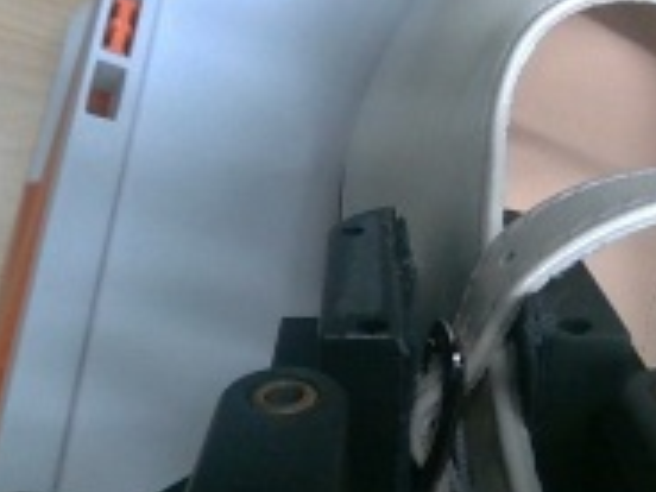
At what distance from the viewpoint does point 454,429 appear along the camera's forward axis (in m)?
0.09

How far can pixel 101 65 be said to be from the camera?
12.9cm

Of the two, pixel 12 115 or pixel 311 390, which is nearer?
pixel 311 390

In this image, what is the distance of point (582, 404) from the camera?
0.257 feet

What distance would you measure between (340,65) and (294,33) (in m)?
0.01

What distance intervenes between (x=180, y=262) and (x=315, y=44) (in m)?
0.05

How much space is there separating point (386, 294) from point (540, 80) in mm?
84

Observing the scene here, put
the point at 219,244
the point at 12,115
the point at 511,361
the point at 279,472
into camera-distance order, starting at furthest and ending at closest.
the point at 12,115 > the point at 219,244 > the point at 511,361 > the point at 279,472

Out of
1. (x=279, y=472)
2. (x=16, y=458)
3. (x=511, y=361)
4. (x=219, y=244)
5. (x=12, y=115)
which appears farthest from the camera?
(x=12, y=115)

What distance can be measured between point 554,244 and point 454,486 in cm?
3.1

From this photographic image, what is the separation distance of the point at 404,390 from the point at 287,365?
0.53 inches

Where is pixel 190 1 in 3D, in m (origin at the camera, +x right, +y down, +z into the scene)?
(-0.024, -0.043, 0.137)

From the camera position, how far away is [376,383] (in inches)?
3.15

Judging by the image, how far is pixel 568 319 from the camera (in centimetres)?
8.2

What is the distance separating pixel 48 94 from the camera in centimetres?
29.9

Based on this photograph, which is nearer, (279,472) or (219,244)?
(279,472)

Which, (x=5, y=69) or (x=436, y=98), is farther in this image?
(x=5, y=69)

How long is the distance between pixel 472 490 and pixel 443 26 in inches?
3.20

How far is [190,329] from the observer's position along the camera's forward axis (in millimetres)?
127

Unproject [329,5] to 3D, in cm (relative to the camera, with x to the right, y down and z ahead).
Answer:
(0.1, -4.7, 15.0)

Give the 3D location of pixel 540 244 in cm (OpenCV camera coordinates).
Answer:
(2.5, 0.0, 9.1)

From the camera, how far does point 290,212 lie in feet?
0.46

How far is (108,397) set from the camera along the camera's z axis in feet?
0.39
